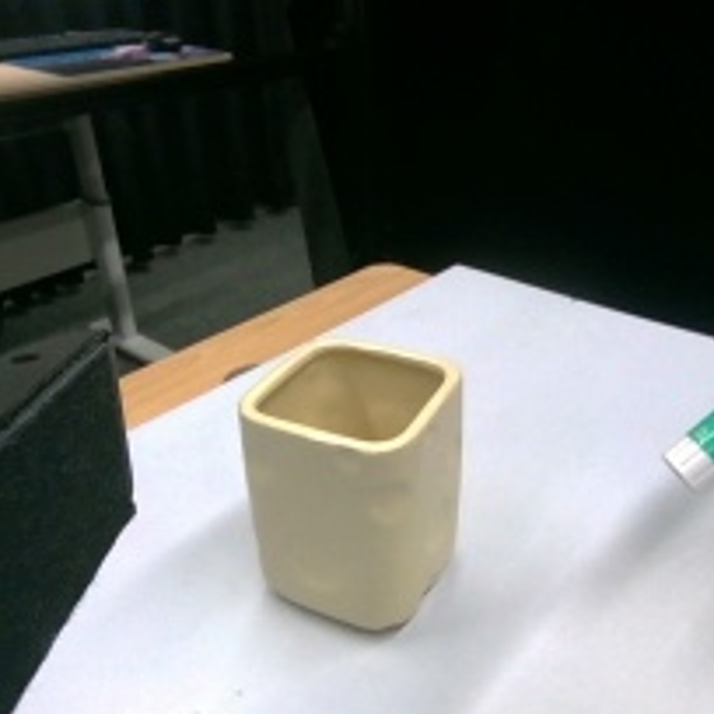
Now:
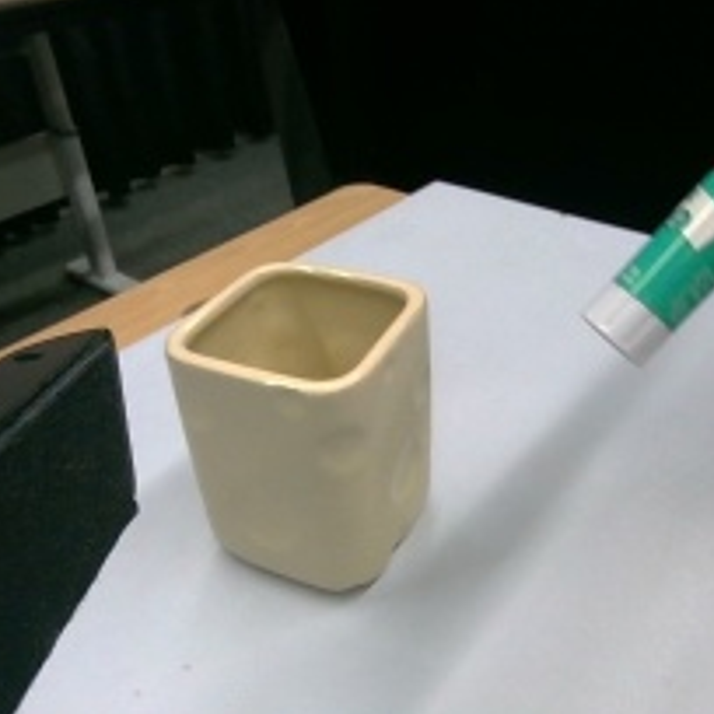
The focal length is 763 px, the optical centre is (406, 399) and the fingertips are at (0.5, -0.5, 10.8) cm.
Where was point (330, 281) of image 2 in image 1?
[377, 358]
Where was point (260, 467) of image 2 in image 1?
[315, 515]
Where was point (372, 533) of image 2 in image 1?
[408, 579]
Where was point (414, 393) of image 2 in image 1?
[449, 456]
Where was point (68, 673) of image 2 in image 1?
[132, 696]
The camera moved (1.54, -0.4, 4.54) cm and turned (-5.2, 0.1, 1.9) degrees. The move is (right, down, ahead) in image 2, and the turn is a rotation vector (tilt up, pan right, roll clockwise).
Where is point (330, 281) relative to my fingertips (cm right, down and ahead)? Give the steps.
In image 1: (377, 358)
Lens distortion: small
Corrected for the turn = (377, 358) rotated by (5.2, -0.1, -1.9) degrees = (373, 289)
Shift in x = 373 - 330 = 43 px
Pixels from centre = 373 - 406 = -33 px
Depth = (focal length × move right - pixels from centre × move ahead) / shift = (763 × 1.54 - (-33) × 4.54) / 43 = (1175.02 - (-149.82)) / 43 = 1324.84 / 43 = 30.8 cm
Right of the camera = (x - centre x) × depth / focal length = (330 - 406) × 30.8 / 763 = -3.1 cm
Down from the camera = (y - centre y) × depth / focal length = (281 - 399) × 30.8 / 763 = -4.8 cm
Offset = (right, down, depth) - fingertips = (-3.1, -4.8, 30.8) - (0.5, -0.5, 10.8) = (-3.6, -4.3, 20.0) cm
Would the fingertips close on that exact spot? no
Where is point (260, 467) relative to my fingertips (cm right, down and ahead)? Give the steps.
In image 1: (315, 515)
Lens distortion: small
Corrected for the turn = (315, 515) rotated by (5.2, -0.1, -1.9) degrees = (317, 448)
Shift in x = 317 - 260 = 57 px
Pixels from centre = 317 - 406 = -89 px
Depth = (focal length × move right - pixels from centre × move ahead) / shift = (763 × 1.54 - (-89) × 4.54) / 57 = (1175.02 - (-404.06)) / 57 = 1579.08 / 57 = 27.7 cm
Right of the camera = (x - centre x) × depth / focal length = (260 - 406) × 27.7 / 763 = -5.3 cm
Down from the camera = (y - centre y) × depth / focal length = (467 - 399) × 27.7 / 763 = 2.5 cm
Offset = (right, down, depth) - fingertips = (-5.3, 2.5, 27.7) - (0.5, -0.5, 10.8) = (-5.8, 3.0, 16.9) cm
Would the fingertips close on that exact spot? no
